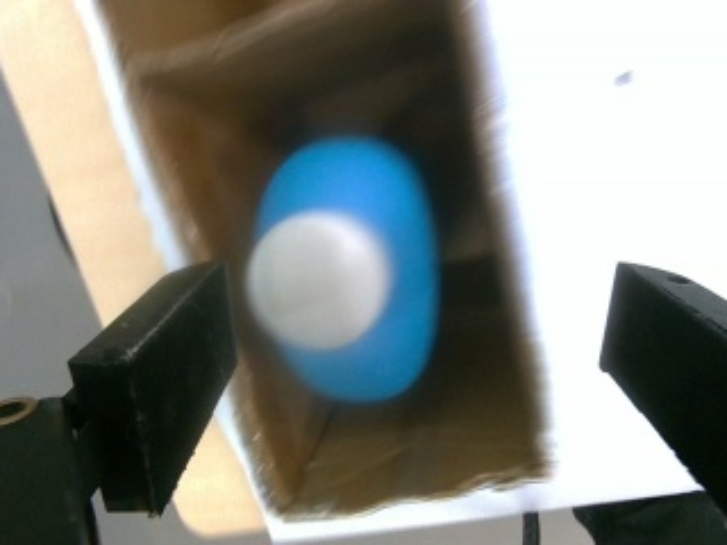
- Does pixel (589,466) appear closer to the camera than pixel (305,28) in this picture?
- no
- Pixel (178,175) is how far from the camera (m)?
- The distance between the lens and pixel (178,175) is 0.148 m.
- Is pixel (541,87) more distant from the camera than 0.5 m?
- no
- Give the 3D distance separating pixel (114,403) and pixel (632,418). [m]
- distance from pixel (114,403) to pixel (632,418) is roughly 0.317 m
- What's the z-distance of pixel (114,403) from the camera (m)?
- Seen from the camera, pixel (114,403) lies at a depth of 0.069 m.
